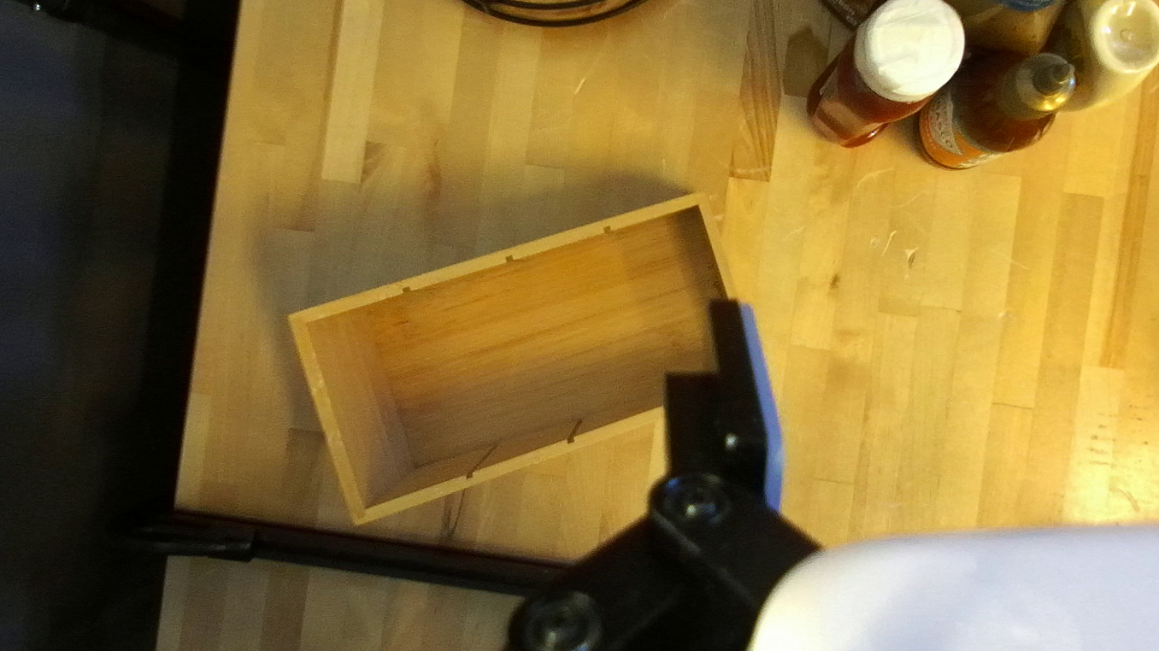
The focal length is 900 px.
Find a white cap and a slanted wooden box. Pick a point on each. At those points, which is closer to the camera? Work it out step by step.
White cap: pixel (910, 34), depth ~ 46.5 cm
Slanted wooden box: pixel (483, 364), depth ~ 61.4 cm
Compare the depths: 46.5 < 61.4
Closer: white cap
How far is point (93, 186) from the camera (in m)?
0.72
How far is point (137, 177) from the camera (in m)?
0.78
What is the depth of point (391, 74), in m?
0.62
